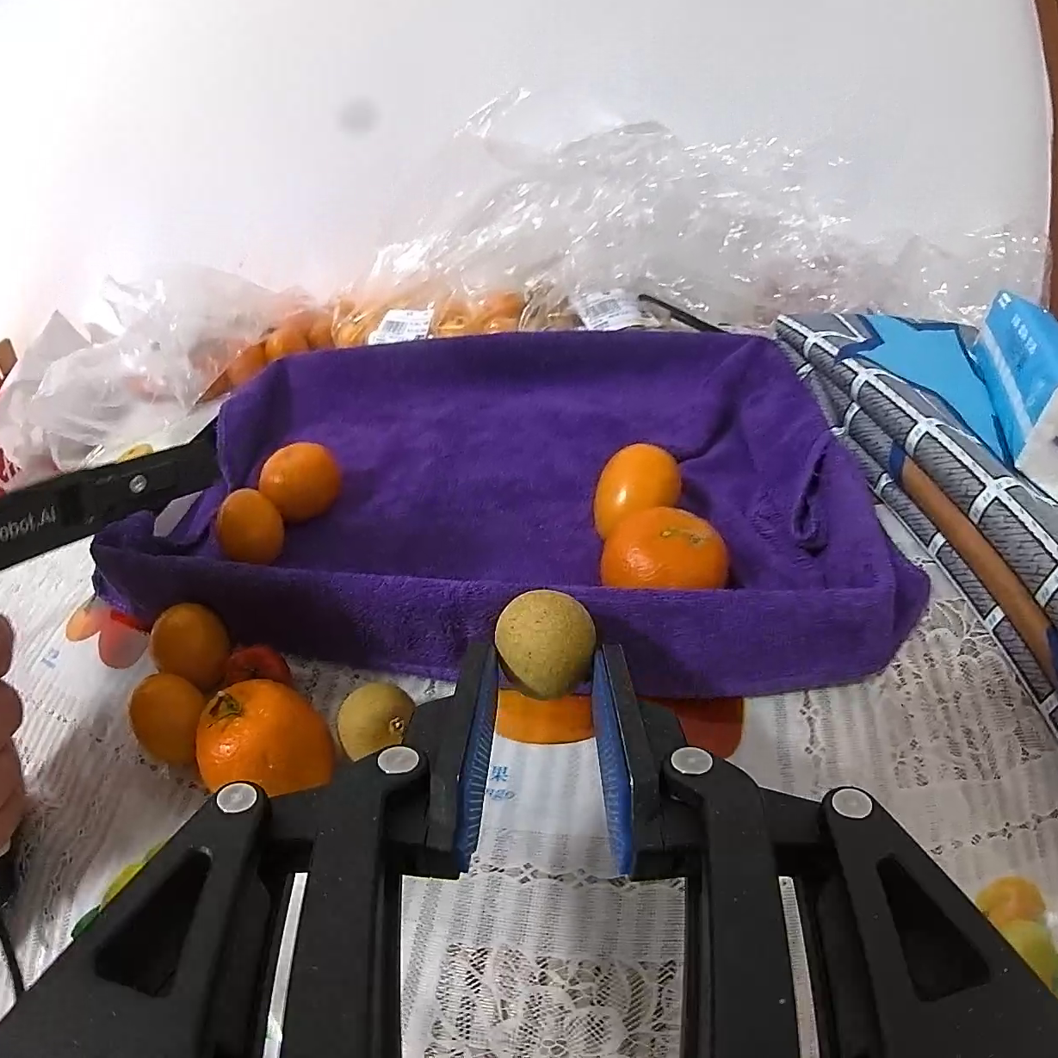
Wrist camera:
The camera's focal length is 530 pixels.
Measured point to point, the towel seen at (470, 449) and the small round tan fruit seen at (546, 636) are 17.3 centimeters apart.
The true width of the small round tan fruit seen at (546, 636) is 2.2 centimeters.
Of the two, the small round tan fruit seen at (546, 636) and the towel seen at (470, 449), the farther is the towel.
